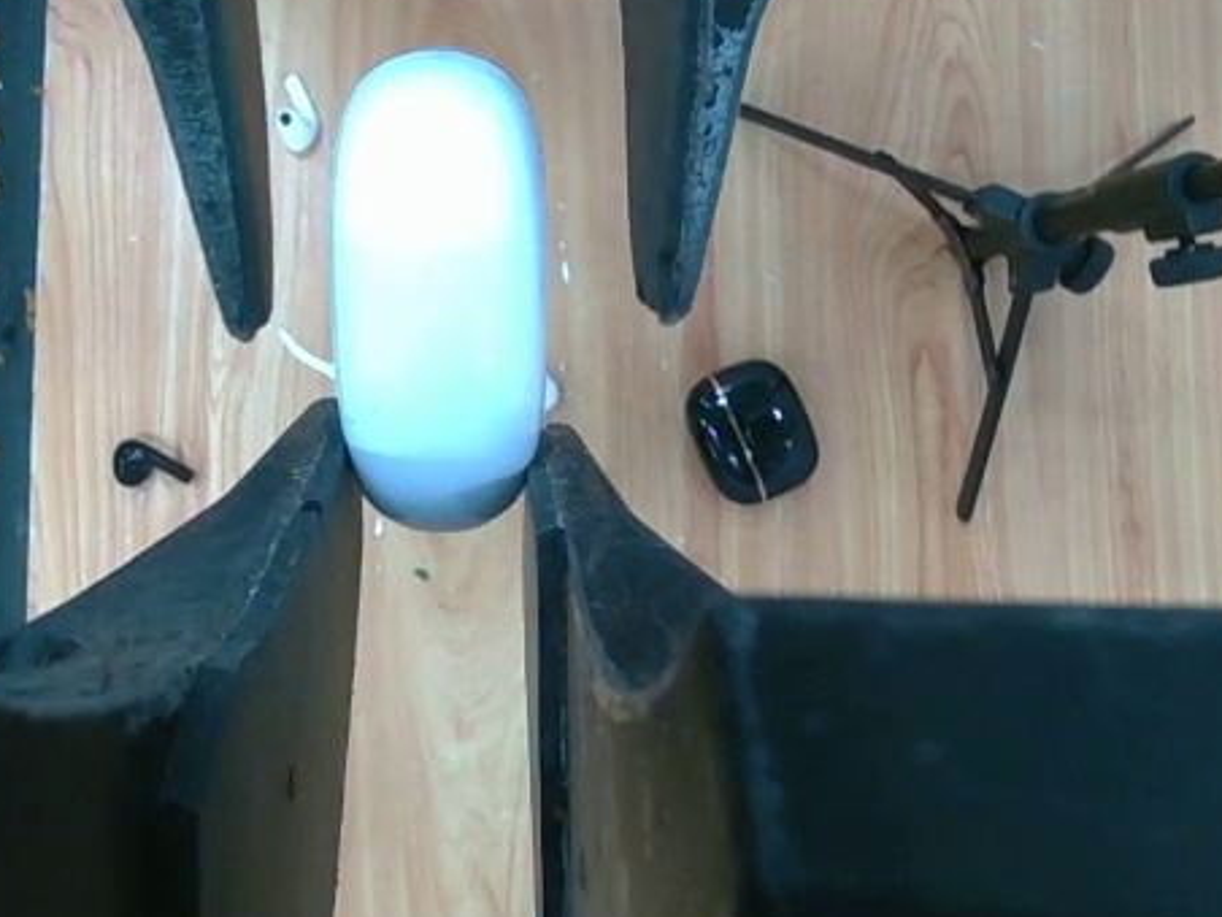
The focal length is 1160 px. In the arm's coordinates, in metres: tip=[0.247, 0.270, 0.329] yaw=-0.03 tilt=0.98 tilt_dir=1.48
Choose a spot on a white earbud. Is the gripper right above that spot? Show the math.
White earbud: at (298, 117)
Spot straight below the gripper: (444, 439)
Error right in the picture ≈ -0.050 m
Error up in the picture ≈ 0.122 m
Picture right, in the arm's axes = (cos(yaw), sin(yaw)) = (cos(-0.03), sin(-0.03)) = (1.000, -0.030)
Picture up, in the arm's axes = (-sin(yaw), cos(yaw)) = (0.030, 1.000)
Move = error right * picture right + error up * picture up = -0.050 * (1.000, -0.030) + 0.122 * (0.030, 1.000) = (-0.046, 0.123) m
New position = tip + move = (0.247, 0.270) + (-0.046, 0.123) = (0.201, 0.393) m
Length of the move = sqrt((-0.046)^2 + 0.123^2) = 0.131 m
Lined up (within 0.02 m)? 0.131 >= 0.02, so no
